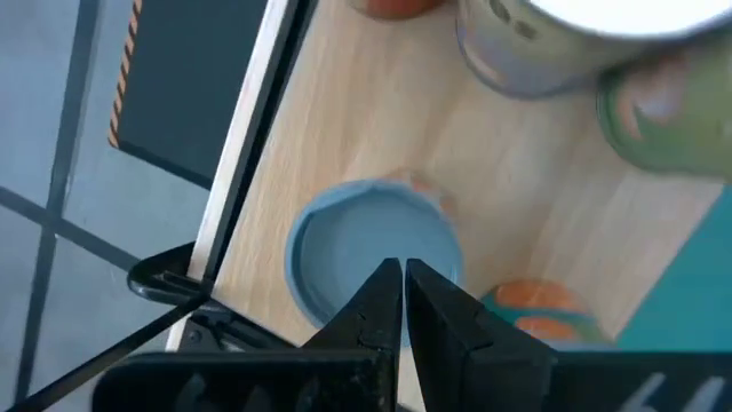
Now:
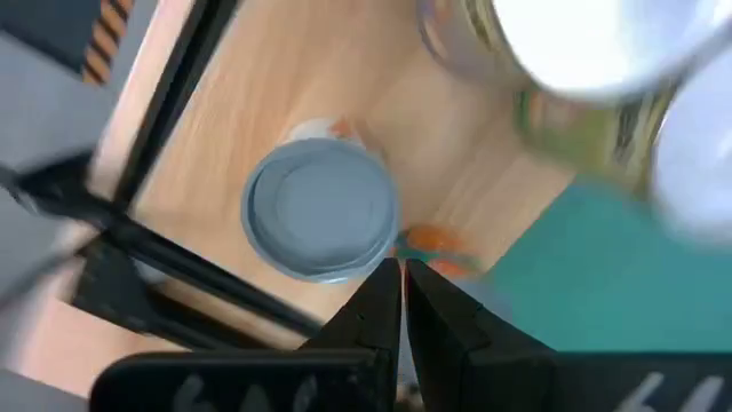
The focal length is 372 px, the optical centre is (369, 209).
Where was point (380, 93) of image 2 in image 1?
[435, 134]
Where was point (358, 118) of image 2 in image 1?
[416, 166]
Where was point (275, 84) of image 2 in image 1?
[328, 144]
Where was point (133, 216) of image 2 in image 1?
[214, 294]
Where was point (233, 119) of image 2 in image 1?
[294, 185]
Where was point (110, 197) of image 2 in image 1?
[200, 280]
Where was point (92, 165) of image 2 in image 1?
[191, 251]
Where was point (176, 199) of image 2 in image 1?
[249, 272]
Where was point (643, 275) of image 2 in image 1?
out of view
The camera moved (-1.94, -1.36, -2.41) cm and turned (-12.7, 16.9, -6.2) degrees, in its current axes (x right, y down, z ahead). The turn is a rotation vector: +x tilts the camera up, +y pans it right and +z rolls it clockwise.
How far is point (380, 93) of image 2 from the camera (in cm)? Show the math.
Match in image 1: (435, 134)
Lens distortion: small
Without the rotation = (435, 134) rotated by (12.7, -16.9, 6.2) degrees = (338, 46)
Shift in y = 46 - 93 = -47 px
Pixels from centre = 46 - 209 = -163 px
Depth = (focal length * move down - pixels from centre * move ahead) / shift = (372 * (-1.36) - (-163) * (-2.41)) / (-47) = (-505.92 - 392.83) / (-47) = -898.75 / (-47) = 19.1 cm
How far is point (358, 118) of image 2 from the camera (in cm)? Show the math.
Match in image 1: (416, 166)
Lens distortion: small
Without the rotation = (416, 166) rotated by (12.7, -16.9, 6.2) degrees = (314, 78)
Shift in x = 314 - 358 = -44 px
Pixels from centre = 314 - 369 = -55 px
Depth = (focal length * move right - pixels from centre * move ahead) / shift = (372 * (-1.94) - (-55) * (-2.41)) / (-44) = (-721.68 - 132.55) / (-44) = -854.23 / (-44) = 19.4 cm
